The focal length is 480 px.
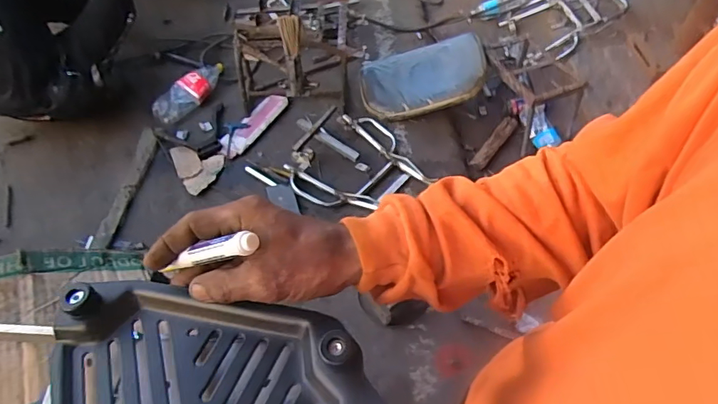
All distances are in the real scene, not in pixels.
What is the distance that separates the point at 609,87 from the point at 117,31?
6.025ft

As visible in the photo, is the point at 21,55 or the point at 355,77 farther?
the point at 355,77

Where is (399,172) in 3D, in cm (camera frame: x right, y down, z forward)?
(14.6, -10.5, 170.1)

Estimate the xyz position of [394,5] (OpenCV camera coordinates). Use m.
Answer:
(0.176, -0.981, 2.381)

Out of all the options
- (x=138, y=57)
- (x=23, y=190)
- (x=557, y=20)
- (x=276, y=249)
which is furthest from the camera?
(x=557, y=20)

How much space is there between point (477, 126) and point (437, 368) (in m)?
1.021

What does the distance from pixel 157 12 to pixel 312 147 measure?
1.012 metres

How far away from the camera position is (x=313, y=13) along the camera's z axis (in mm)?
1737

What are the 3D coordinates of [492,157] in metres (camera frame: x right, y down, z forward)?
(0.510, -0.170, 1.825)

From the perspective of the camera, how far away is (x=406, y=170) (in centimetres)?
169.6

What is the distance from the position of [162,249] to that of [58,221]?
4.587 ft

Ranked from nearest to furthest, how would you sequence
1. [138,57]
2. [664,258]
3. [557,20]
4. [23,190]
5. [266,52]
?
[664,258], [23,190], [266,52], [138,57], [557,20]

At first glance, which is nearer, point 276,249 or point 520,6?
point 276,249

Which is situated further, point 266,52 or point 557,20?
point 557,20

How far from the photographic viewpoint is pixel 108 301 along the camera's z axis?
1.131 ft

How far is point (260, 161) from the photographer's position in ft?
5.697

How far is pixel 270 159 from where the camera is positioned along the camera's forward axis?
5.746 ft

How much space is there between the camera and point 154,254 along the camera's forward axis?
33.1 cm

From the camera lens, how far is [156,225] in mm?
1477

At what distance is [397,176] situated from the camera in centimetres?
169.1

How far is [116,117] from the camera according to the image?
70.14 inches

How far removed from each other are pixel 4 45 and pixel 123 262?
4.584 feet

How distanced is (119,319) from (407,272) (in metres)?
0.208
